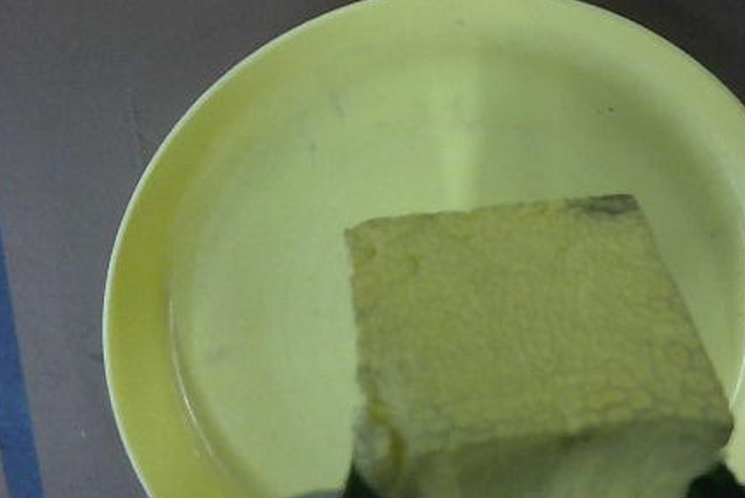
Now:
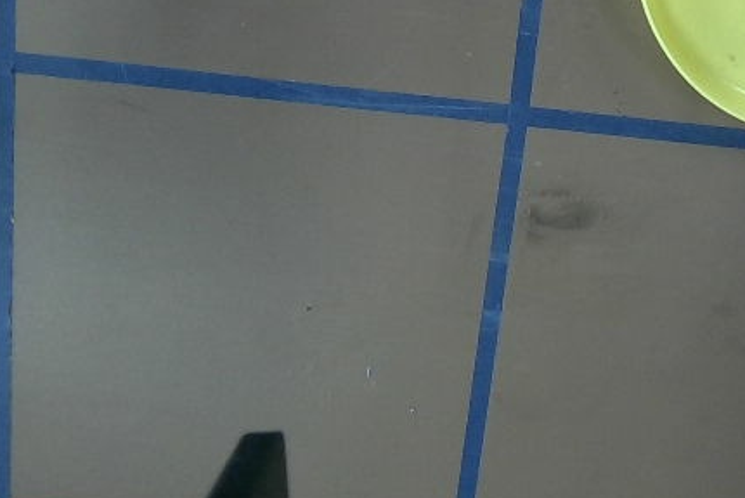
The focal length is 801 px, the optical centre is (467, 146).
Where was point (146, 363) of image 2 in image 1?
out of view
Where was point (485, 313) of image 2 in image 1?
out of view
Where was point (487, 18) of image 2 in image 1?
out of view
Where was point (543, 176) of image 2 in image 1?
out of view
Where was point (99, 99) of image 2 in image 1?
out of view
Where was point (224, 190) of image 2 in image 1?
out of view
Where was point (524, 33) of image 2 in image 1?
out of view
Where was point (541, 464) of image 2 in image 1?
out of view
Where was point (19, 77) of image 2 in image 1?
out of view
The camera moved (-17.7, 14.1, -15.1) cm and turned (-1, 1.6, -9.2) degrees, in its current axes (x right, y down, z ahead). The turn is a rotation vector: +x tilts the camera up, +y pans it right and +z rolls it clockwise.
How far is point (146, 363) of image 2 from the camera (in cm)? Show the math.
In image 1: out of view, so can't triangulate
Depth by eye ≈ 40.6 cm
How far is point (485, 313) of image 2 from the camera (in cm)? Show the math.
In image 1: out of view, so can't triangulate
Depth by eye ≈ 40.8 cm
